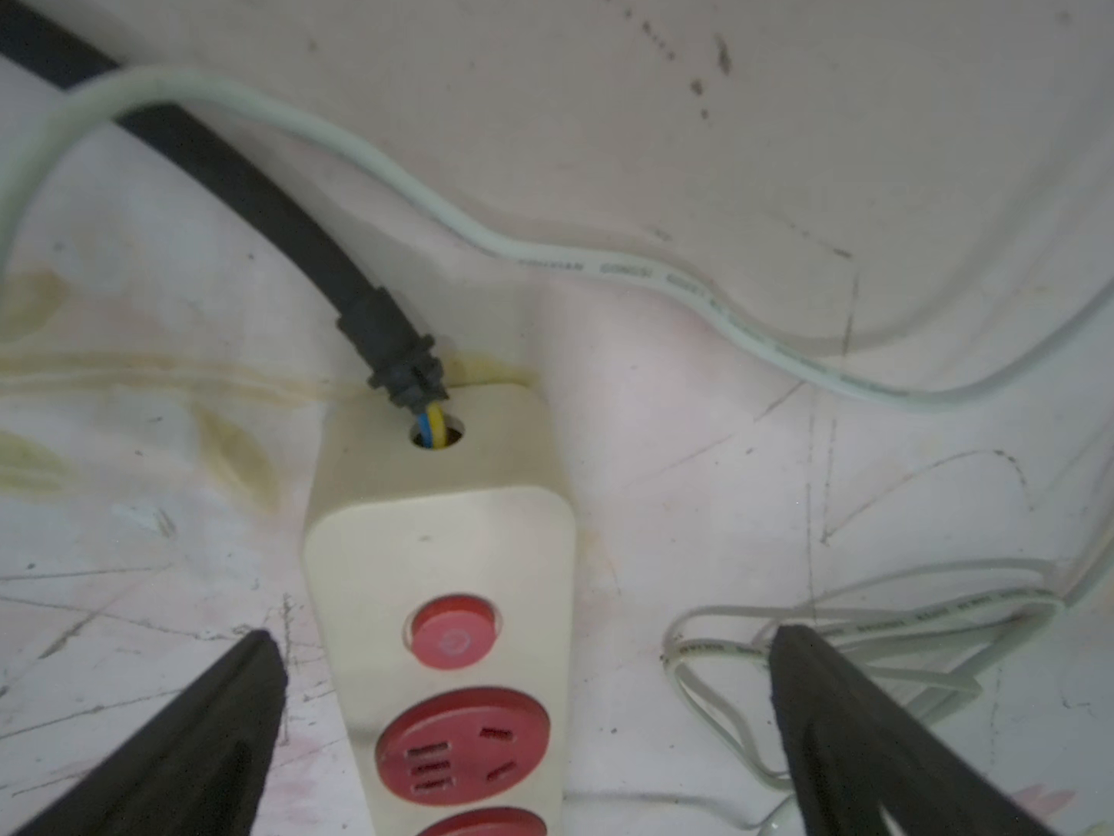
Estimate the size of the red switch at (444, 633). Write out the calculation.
True span: about 1.6 cm
Endpoints: (410, 639), (496, 625)
Span in pixels = sqrt((496 - 410)^2 + (639 - 625)^2) = 87 px
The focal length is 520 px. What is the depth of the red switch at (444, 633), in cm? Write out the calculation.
Distance = focal length * true span / span in pixels = 520 * 1.6 / 87 = 9.6 cm
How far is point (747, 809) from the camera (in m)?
0.203
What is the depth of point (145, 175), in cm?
8.3
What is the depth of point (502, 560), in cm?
9.5
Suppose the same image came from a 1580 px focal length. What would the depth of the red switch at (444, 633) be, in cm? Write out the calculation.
Distance = focal length * true span / span in pixels = 1580 * 1.6 / 87 = 29.1 cm
